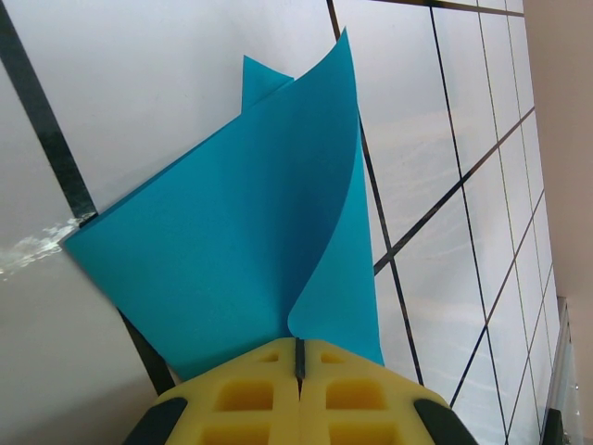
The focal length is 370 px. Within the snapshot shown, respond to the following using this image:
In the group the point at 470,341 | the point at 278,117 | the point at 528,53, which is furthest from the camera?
the point at 528,53

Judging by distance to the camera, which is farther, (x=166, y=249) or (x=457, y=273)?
(x=457, y=273)

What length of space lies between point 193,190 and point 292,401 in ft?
0.151

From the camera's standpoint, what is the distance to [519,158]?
34.5 centimetres

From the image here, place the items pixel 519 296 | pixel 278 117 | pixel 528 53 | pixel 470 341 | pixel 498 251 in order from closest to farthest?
pixel 278 117 → pixel 470 341 → pixel 498 251 → pixel 519 296 → pixel 528 53

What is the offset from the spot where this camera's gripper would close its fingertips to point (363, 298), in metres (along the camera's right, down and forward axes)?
(0.019, -0.012, 0.016)

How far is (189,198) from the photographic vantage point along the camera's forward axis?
0.077m

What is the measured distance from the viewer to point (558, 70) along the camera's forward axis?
1.502 ft

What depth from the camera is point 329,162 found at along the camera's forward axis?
93 mm

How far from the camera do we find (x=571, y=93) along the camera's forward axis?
46.0 centimetres

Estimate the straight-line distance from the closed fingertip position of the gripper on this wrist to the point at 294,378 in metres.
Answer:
0.024

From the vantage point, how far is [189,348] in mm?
77

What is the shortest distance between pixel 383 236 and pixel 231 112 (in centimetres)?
8.1

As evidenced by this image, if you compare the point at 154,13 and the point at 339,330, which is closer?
the point at 154,13

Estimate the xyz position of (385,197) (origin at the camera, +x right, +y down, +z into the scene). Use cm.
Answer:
(3.7, -1.1, 14.9)

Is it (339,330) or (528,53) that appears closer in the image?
(339,330)

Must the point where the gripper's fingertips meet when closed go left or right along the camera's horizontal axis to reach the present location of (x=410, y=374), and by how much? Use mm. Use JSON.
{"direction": "right", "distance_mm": 49}

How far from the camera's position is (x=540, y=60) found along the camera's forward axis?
0.459m

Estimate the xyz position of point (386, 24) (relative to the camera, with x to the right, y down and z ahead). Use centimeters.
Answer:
(4.0, -8.6, 15.6)

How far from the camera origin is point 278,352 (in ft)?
0.268

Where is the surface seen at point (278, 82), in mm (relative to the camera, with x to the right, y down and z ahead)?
(-5, -40, 103)

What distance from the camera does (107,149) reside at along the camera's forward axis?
2.74 inches

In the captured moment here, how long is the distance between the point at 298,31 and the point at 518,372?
32.8cm

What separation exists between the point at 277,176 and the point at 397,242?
8.3 centimetres

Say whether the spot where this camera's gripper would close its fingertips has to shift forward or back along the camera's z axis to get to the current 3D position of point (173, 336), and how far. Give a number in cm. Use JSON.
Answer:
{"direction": "back", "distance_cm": 1.9}
